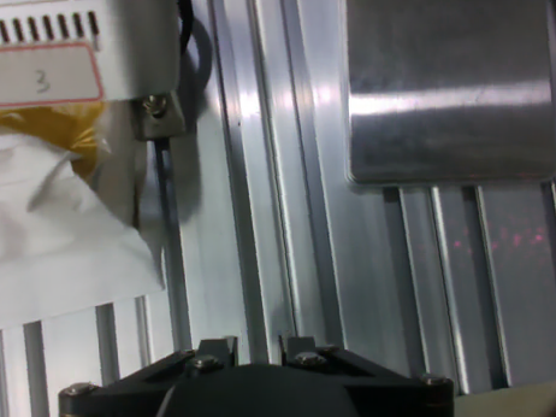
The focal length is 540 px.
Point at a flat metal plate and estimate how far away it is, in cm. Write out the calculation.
Position in the image: (449, 86)
Opposite edges: (351, 84), (550, 78)
Apparent size = √((550 − 351)² + (84 − 78)²) = 199 px
True size ≈ 9.5 cm
Distance = focal length × true size ÷ apparent size = 540 × 9.5 ÷ 199 = 25.8 cm
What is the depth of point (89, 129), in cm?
25.7
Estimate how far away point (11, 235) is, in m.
0.268
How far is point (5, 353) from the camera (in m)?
0.290
